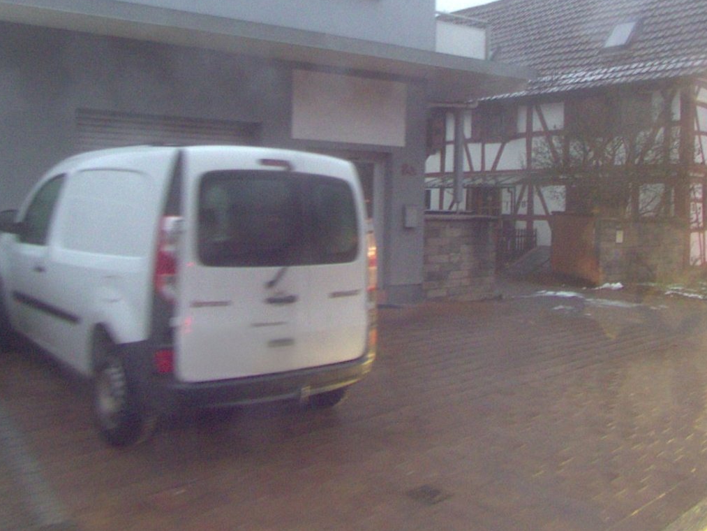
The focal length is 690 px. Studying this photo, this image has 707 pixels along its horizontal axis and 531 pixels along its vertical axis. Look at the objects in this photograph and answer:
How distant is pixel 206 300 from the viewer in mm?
3856

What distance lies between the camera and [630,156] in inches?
620

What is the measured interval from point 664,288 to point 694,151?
2.98m

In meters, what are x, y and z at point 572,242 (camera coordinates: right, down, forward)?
(4.98, -0.53, 16.19)

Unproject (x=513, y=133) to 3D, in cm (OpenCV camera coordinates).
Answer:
(458, -365, 2011)

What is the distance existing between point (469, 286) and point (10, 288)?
7497 mm

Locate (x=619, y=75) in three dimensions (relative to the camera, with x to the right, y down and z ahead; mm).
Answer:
(6588, -4566, 17467)

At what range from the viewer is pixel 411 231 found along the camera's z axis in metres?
10.5

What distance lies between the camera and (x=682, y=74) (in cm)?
1616

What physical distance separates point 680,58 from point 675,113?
84.8 inches

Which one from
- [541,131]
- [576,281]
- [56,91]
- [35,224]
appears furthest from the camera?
[541,131]

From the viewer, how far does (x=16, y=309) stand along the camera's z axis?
5791mm

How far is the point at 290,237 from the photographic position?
4168 millimetres

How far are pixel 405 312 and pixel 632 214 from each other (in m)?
10.8

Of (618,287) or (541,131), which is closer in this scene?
(618,287)

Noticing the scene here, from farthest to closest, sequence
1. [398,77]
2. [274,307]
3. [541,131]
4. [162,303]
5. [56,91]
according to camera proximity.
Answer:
[541,131] > [398,77] > [56,91] > [274,307] > [162,303]

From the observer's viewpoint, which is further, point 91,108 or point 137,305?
point 91,108

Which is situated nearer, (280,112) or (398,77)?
(280,112)

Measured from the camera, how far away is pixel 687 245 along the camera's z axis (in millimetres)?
16876

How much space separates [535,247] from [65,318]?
53.9 ft

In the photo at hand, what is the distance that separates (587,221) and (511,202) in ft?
16.2

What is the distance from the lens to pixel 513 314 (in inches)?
394

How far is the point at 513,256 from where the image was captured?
1900 cm
